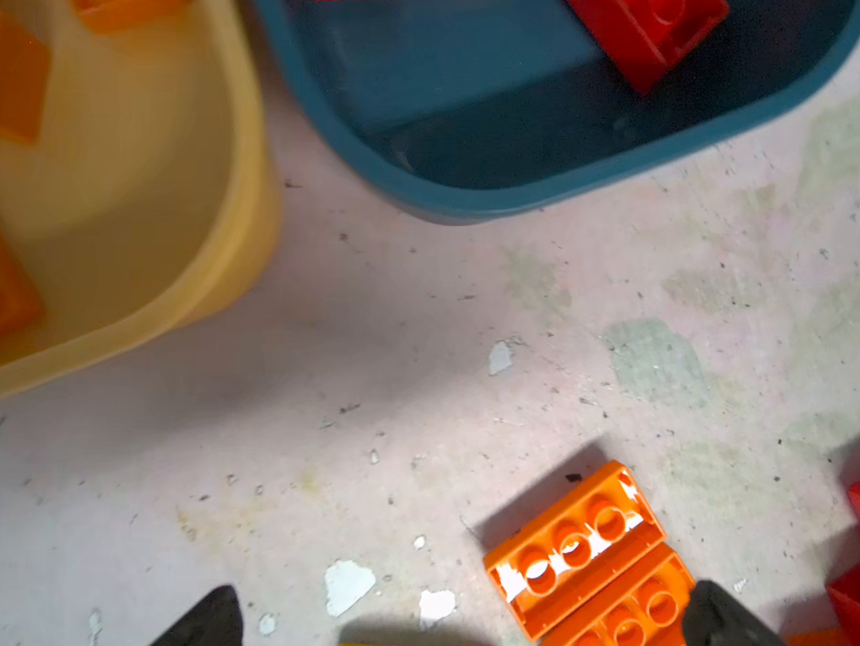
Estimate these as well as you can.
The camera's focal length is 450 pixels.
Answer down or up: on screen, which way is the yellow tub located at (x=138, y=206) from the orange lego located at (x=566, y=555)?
up
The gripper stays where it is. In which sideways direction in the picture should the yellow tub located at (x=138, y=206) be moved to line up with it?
right
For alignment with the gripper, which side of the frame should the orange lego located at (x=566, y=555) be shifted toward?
left
